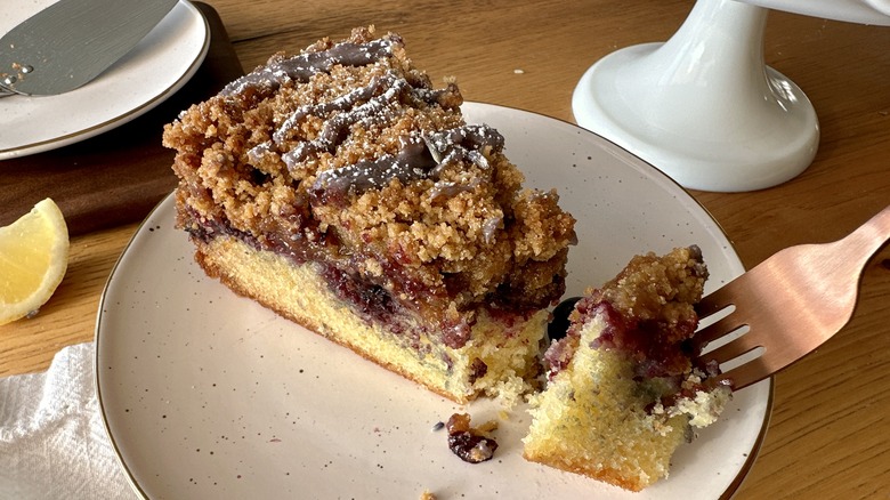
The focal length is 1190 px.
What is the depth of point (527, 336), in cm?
29.2
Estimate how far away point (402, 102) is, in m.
0.299
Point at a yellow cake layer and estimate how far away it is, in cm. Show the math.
Location: (375, 338)
Endpoints: (197, 259), (533, 376)
Span in pixels = sqrt((533 - 197)^2 + (376 - 259)^2) = 356 px
Actual span ≈ 9.0 cm
Depth = focal length * actual span / span in pixels = 1190 * 9.0 / 356 = 30.1 cm
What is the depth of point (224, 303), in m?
0.310
